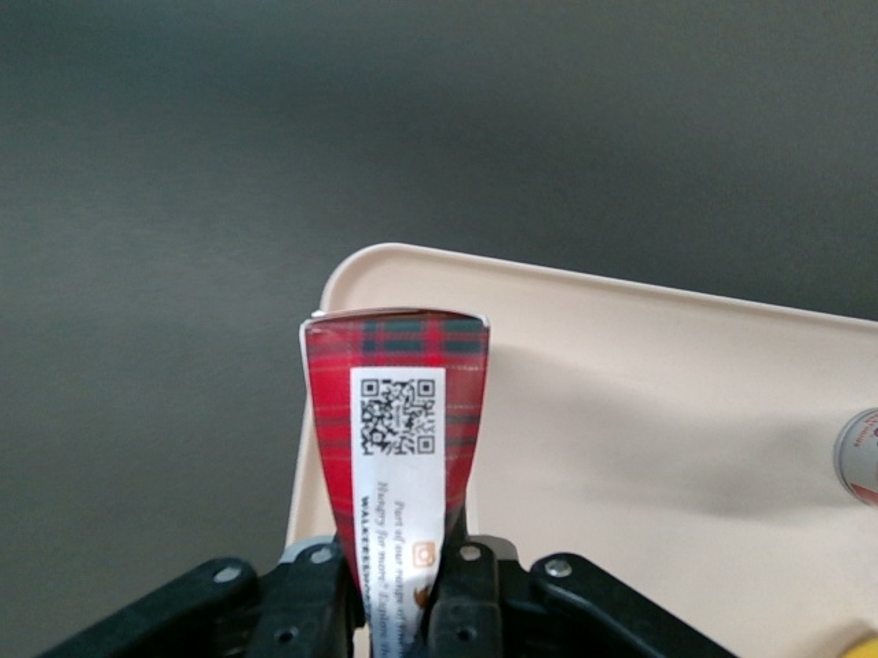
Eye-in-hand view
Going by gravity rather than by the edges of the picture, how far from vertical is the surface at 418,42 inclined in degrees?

90°

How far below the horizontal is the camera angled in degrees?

88°

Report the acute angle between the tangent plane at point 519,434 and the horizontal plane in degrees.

0°

